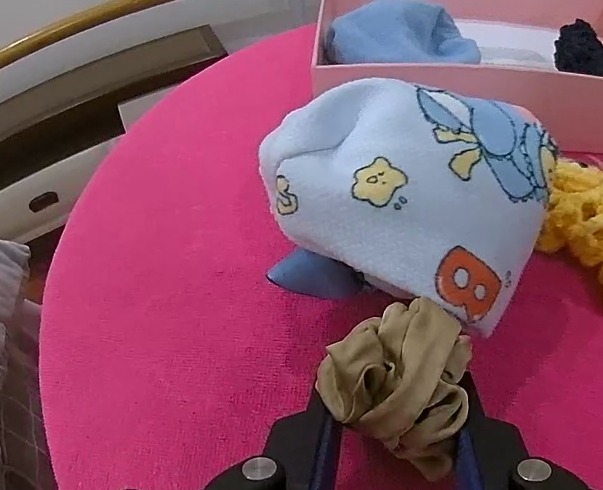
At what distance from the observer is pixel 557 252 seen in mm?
158

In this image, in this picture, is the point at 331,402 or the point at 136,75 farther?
the point at 136,75

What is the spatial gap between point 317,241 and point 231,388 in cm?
5.8

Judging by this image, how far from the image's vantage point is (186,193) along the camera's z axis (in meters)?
0.20

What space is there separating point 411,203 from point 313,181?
0.94 inches

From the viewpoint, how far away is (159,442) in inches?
5.04

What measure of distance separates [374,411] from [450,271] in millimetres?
36

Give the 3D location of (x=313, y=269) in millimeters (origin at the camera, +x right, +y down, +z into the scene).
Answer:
(4, 7, 133)

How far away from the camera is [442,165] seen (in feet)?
0.34

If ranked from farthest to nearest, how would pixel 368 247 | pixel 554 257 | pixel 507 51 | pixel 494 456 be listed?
pixel 507 51
pixel 554 257
pixel 368 247
pixel 494 456

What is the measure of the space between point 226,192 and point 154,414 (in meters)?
0.10

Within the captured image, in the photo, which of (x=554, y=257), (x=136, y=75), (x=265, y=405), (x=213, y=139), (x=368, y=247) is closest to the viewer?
(x=368, y=247)

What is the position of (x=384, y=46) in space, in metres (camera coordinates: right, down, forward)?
(0.039, -0.103, 0.218)

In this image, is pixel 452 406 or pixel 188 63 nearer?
pixel 452 406

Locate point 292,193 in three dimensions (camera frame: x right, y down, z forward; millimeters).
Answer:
(-2, -12, 111)

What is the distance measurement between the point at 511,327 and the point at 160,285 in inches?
4.98

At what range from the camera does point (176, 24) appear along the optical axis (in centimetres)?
112.6

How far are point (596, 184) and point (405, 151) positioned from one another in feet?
0.33

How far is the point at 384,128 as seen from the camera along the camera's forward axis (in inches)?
4.22

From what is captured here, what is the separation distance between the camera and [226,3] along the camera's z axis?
1136 mm

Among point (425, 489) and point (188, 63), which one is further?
point (188, 63)

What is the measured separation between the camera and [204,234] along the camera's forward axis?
18.1 cm

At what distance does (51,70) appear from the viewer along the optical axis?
1061 mm
